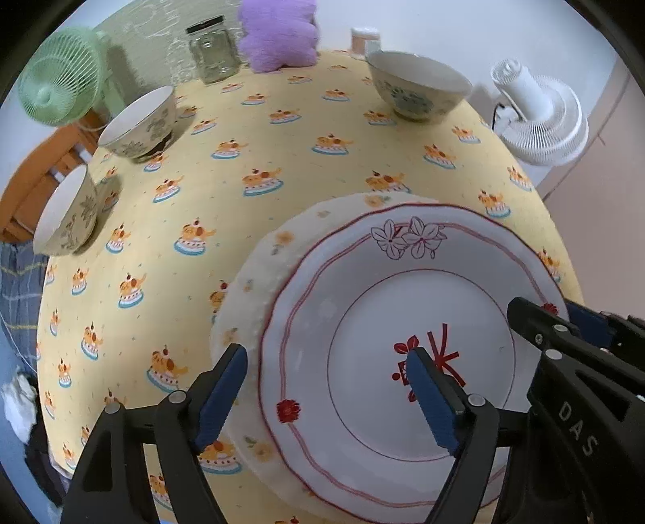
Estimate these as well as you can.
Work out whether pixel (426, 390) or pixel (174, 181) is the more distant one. Pixel (174, 181).
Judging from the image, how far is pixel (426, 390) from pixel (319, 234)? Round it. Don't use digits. Ten centimetres.
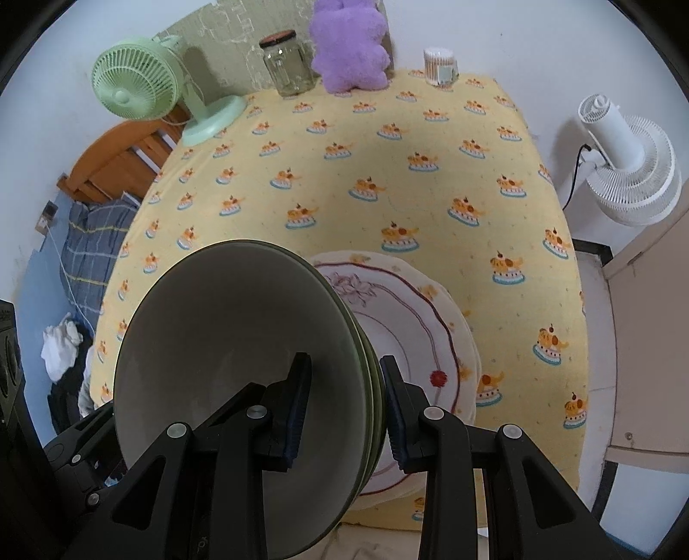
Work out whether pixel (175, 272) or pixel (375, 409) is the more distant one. Pixel (175, 272).
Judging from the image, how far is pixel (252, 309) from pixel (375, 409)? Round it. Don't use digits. Eight centimetres.
